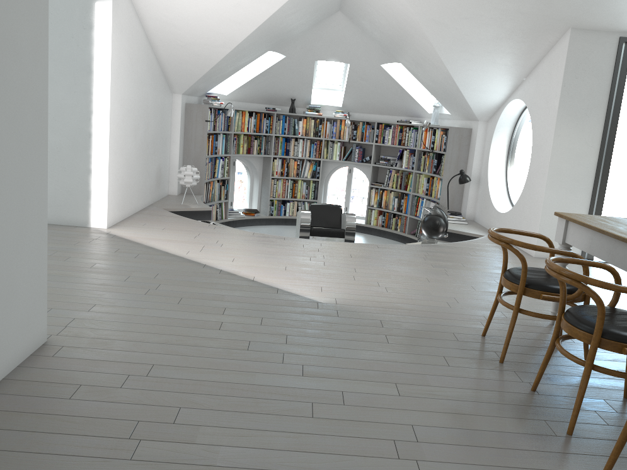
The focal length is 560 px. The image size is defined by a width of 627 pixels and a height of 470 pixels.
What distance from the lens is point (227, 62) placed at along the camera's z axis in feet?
24.2

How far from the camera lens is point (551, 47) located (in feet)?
20.1

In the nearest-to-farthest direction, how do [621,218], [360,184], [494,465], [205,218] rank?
[494,465]
[621,218]
[205,218]
[360,184]

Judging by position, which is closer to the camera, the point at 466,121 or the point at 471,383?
the point at 471,383

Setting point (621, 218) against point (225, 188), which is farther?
point (225, 188)

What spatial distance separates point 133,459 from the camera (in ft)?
6.82

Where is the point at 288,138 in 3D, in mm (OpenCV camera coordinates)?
(-447, -1747, 10098)

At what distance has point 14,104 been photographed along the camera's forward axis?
2434 millimetres

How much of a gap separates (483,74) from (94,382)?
5.85m

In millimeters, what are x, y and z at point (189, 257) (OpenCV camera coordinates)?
(-1088, 201, 4900)

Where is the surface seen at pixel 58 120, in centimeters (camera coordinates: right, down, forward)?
(-253, -114, 550)

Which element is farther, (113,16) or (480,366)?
(113,16)

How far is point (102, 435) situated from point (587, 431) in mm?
2112

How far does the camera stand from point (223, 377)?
277 cm

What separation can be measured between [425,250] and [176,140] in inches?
163

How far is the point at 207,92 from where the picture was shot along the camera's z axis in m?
8.75

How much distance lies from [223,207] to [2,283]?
7.01 meters

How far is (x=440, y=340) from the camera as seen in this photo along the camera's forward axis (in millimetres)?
3514

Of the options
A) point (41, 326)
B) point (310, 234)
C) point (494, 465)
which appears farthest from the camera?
point (310, 234)

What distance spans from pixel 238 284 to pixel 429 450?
2.28 m

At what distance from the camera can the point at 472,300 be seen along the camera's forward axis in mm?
4402

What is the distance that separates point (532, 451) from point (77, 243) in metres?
4.14

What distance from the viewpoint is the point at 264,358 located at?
302 centimetres
